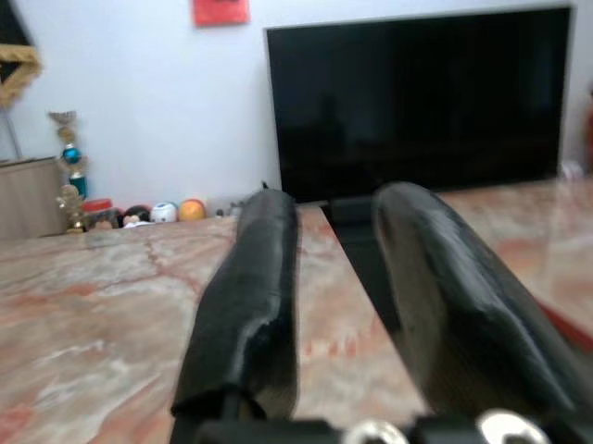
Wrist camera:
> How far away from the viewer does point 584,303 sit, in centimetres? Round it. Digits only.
40
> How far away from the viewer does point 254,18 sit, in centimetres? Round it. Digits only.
131
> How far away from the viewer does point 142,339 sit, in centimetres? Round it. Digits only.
41
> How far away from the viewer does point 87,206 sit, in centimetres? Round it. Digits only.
129
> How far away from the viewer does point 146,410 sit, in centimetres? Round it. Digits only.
31
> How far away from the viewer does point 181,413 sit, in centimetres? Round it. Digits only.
6
